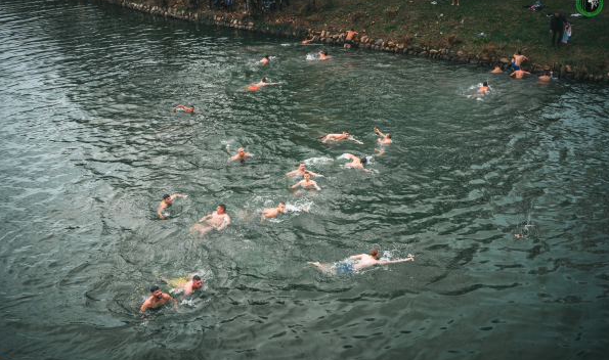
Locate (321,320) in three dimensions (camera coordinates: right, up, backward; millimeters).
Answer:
(429, -3473, -9387)

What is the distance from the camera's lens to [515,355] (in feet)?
27.7

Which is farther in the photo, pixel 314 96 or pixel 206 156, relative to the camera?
pixel 314 96

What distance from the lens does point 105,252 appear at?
452 inches

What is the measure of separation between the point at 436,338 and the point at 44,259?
11.2 m

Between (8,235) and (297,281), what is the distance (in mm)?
9644

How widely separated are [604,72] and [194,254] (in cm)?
2508

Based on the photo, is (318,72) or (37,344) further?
(318,72)

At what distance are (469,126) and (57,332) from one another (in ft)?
58.7

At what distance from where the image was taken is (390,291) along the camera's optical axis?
1015 cm

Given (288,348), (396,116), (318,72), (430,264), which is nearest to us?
(288,348)

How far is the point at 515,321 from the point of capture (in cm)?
924

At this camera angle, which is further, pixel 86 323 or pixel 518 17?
pixel 518 17

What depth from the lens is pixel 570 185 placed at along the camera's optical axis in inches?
550

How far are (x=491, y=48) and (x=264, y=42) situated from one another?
1817 centimetres

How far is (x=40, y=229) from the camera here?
41.0 feet

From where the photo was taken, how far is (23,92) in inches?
915

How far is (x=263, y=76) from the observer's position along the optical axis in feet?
83.8

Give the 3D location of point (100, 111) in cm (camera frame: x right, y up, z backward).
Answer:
(-1120, 375, -2066)

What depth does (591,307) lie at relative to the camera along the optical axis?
944 cm

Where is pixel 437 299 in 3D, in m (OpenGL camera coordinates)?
(3.44, -3.08, -9.87)

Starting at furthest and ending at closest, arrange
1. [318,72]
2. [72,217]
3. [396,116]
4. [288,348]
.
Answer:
1. [318,72]
2. [396,116]
3. [72,217]
4. [288,348]

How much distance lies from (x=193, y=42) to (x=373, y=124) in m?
21.6
